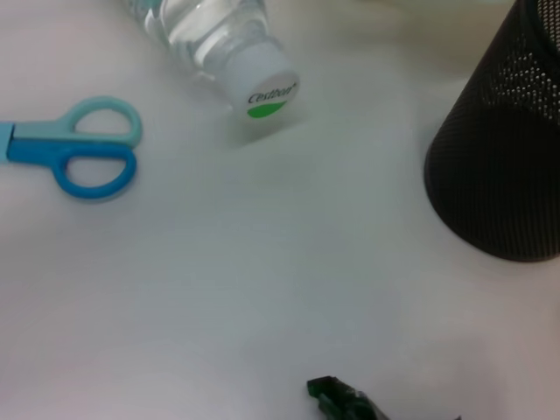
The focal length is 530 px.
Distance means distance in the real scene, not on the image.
How far are the point at [383, 373] and the point at [87, 380] from each other? Answer: roughly 115 mm
How much is the distance from the point at [426, 310] to the point at [483, 305]? Answer: roughly 25 mm
Which has the larger depth value, the point at [383, 373] or the point at [307, 28]? Answer: the point at [307, 28]
